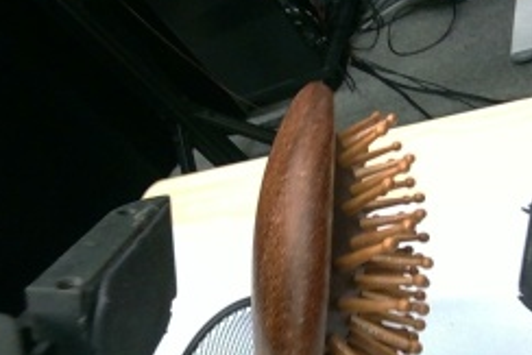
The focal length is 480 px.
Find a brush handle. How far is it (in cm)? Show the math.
Pixel: (293, 236)
Edge pixels: (254, 267), (329, 270)
Size in the image = √((329 − 254)² + (270 − 267)²) = 75 px
Actual size ≈ 1.6 cm
Depth = focal length × actual size ÷ size in the image = 480 × 1.6 ÷ 75 = 10.2 cm
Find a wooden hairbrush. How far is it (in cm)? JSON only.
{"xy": [341, 308], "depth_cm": 10.5}
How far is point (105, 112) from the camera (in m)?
1.532
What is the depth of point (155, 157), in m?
1.701
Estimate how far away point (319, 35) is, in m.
1.754
